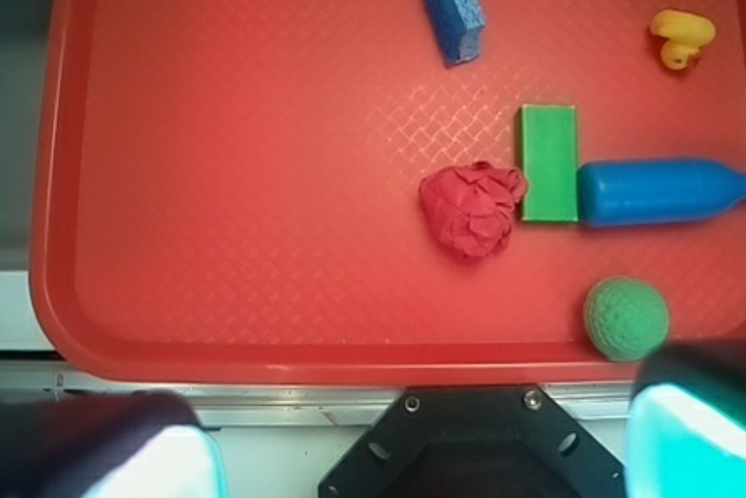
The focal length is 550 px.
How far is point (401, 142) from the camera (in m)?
0.31
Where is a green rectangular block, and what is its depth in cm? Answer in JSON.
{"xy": [549, 164], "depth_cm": 29.5}
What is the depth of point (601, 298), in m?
0.28
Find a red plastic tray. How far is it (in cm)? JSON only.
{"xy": [256, 214], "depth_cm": 30.2}
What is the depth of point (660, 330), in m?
0.27
